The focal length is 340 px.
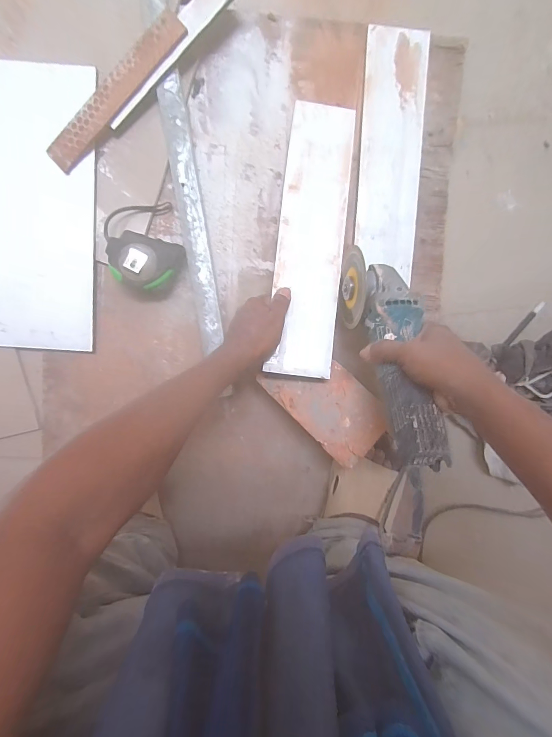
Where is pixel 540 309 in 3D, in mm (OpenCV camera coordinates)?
(430, -95, 548)

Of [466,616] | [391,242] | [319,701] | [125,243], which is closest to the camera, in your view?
[319,701]

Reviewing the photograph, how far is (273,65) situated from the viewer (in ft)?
1.602

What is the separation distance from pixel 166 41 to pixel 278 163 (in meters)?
0.200

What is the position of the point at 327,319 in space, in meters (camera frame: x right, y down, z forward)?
(0.069, -0.066, 0.455)

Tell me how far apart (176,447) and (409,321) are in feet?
0.925

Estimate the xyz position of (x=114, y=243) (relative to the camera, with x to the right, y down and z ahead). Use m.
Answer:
(-0.221, -0.172, 0.462)

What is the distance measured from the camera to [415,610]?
237 millimetres

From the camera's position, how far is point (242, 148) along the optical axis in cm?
50.0

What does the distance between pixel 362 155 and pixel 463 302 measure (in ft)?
0.919

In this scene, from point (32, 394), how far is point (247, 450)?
342 mm

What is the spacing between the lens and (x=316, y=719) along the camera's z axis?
175 mm

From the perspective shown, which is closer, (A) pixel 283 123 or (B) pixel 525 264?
(A) pixel 283 123

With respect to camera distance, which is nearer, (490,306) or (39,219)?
(39,219)

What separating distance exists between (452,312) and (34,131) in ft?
2.195

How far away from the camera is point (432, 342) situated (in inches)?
13.28

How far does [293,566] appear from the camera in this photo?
0.273m

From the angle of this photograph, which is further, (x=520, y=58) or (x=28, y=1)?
(x=520, y=58)

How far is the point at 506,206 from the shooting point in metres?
0.534

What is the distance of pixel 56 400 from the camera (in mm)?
525

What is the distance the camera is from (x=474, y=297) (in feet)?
1.821

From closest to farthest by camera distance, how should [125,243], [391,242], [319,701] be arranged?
1. [319,701]
2. [125,243]
3. [391,242]

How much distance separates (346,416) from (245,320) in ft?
0.628
